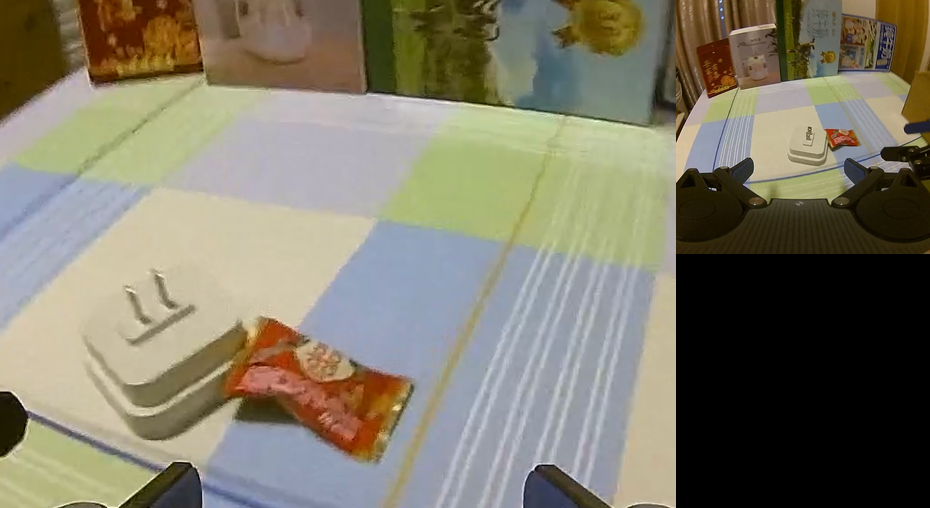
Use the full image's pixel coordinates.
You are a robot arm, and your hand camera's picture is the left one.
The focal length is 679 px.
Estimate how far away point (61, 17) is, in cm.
122.4
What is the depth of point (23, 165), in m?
0.442
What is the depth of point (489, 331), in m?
0.289
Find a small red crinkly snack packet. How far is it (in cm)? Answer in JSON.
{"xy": [324, 385], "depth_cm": 25.0}
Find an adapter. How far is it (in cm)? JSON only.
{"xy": [161, 362], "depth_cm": 24.8}
